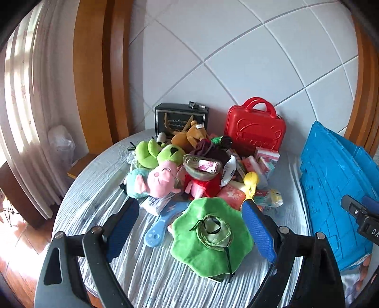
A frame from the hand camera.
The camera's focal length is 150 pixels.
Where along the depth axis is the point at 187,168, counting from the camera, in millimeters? ~405 millimeters
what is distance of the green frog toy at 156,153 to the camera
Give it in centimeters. ~52.6 centimeters
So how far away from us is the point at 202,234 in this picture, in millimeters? ~296 millimeters
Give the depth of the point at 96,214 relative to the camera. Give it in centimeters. ~38.0 centimeters
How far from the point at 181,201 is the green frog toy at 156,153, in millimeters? ~196 millimeters
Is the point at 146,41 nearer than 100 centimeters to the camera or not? yes
